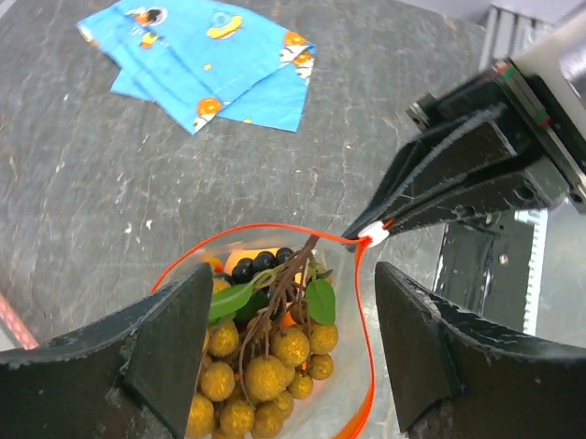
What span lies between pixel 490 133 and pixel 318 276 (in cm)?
14.0

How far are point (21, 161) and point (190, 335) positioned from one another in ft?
1.581

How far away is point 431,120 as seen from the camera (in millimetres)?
223

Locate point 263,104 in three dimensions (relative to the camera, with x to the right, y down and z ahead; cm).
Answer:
(-4.2, -16.2, 51.3)

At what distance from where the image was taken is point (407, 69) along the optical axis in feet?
1.815

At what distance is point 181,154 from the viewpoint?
18.89 inches

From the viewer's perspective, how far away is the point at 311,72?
1.771 feet

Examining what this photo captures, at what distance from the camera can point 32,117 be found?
1.596 ft

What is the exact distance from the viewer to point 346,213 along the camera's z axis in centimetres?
46.4

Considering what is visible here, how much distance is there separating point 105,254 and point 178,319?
14.81 inches

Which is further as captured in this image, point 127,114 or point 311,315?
point 127,114

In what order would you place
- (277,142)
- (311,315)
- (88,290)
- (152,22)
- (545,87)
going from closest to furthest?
(545,87)
(311,315)
(88,290)
(277,142)
(152,22)

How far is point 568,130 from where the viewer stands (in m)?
0.146

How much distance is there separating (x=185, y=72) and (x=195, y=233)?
24.2 centimetres

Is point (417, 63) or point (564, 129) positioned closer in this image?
point (564, 129)

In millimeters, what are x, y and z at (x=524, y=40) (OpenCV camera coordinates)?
(380, -293, 588)

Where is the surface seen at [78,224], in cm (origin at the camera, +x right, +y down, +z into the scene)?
(-25.8, 0.6, 43.9)

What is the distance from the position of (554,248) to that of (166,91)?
0.560 meters

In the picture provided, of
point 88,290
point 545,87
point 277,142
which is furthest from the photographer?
point 277,142

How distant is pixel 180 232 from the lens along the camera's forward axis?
443 mm

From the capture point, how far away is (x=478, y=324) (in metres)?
0.082

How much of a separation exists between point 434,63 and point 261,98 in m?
0.278

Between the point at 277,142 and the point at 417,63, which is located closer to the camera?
the point at 277,142
